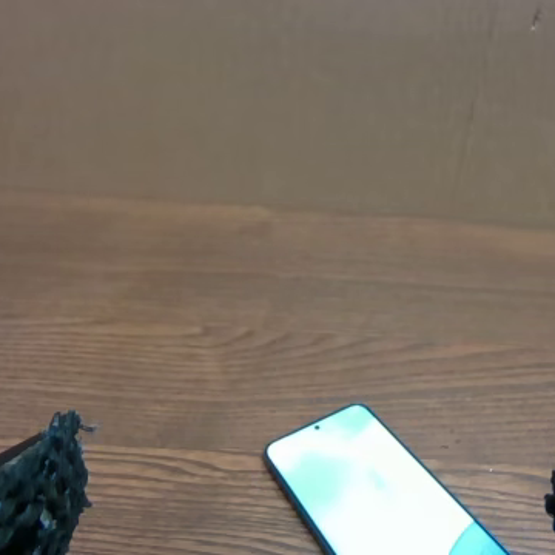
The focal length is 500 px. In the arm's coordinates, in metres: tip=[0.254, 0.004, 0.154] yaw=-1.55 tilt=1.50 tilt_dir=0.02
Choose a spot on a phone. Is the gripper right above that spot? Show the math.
Phone: at (375, 506)
Spot straight below the gripper: below the picture
Offset right in the picture: about 0.040 m
Offset up in the picture: about 0.103 m
Picture right, in the arm's axes = (cos(yaw), sin(yaw)) = (cos(-1.55), sin(-1.55)) = (0.021, -1.000)
Picture up, in the arm's axes = (-sin(yaw), cos(yaw)) = (1.000, 0.021)
Move = offset right * picture right + offset up * picture up = 0.040 * (0.021, -1.000) + 0.103 * (1.000, 0.021) = (0.104, -0.038) m
Target = tip + move = (0.254, 0.004) + (0.104, -0.038) = (0.358, -0.034) m
Distance to move = sqrt(0.104^2 + (-0.038)^2) = 0.111 m
Lined up (within 0.02 m)? 0.111 >= 0.02, so no
